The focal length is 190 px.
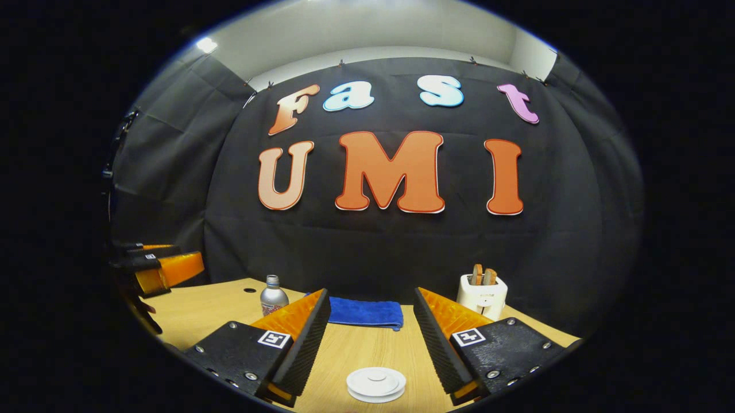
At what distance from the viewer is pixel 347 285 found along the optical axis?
0.588 meters

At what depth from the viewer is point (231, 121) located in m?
0.685

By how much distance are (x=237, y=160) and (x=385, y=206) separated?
0.762m

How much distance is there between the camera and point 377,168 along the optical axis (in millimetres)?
574

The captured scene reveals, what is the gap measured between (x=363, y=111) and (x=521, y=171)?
642mm

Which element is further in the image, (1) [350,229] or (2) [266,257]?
(2) [266,257]

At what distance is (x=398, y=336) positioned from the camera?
1.184 ft

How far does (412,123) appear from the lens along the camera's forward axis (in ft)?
1.846

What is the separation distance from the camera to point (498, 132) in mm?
485

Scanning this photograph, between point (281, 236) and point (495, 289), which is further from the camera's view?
point (281, 236)

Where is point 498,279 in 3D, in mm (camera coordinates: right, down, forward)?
(367, 216, 384)

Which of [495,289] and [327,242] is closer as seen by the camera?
[495,289]

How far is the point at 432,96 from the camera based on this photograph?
0.556 metres

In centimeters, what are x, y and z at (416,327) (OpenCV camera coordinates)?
(13.7, 37.5, 41.0)

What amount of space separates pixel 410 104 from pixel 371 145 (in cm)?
26.3

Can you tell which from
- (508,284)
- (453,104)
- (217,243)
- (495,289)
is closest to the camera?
(495,289)

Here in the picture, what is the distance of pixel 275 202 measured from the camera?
0.654 metres

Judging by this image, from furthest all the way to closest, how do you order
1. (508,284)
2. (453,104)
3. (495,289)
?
(453,104) → (508,284) → (495,289)

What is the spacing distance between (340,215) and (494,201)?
0.513 meters

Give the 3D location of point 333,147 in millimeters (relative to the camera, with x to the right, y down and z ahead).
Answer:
(-125, -263, 615)

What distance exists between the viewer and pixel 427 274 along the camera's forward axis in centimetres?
53.6

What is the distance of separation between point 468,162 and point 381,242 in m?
0.412

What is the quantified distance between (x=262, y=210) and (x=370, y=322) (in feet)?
2.038
